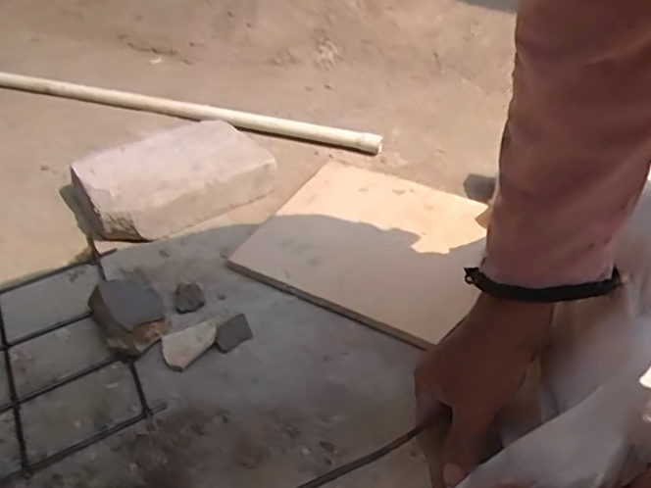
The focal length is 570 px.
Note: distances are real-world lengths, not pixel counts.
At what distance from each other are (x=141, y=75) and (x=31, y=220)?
0.60 metres

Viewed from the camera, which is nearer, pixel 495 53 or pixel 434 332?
pixel 434 332

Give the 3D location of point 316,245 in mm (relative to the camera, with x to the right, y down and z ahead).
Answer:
(-15, 2, 922)

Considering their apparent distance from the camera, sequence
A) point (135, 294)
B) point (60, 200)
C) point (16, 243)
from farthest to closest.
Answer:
point (60, 200) → point (16, 243) → point (135, 294)

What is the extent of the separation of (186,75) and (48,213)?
624 mm

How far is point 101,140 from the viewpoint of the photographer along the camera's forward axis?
4.129 feet

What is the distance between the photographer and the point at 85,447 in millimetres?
647

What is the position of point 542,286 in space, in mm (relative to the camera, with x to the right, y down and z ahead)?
(134, 26, 351)

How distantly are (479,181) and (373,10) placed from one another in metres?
0.91

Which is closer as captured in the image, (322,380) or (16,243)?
(322,380)

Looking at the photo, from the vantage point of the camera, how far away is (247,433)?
2.222 feet

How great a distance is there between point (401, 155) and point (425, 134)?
9.8cm

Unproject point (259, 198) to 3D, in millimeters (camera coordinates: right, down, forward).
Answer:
(-123, -84, 1056)

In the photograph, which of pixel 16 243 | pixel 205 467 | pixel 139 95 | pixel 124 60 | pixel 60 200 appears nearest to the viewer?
pixel 205 467

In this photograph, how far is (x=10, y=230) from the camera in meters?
0.98

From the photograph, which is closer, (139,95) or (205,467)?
(205,467)

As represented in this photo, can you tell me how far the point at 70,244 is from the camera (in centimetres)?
94.3

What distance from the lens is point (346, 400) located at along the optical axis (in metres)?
0.71

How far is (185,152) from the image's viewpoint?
3.385ft

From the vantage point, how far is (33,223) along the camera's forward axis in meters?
1.00

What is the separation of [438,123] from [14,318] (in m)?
0.94

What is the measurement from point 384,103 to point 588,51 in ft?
3.79

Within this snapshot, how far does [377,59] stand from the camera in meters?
1.64
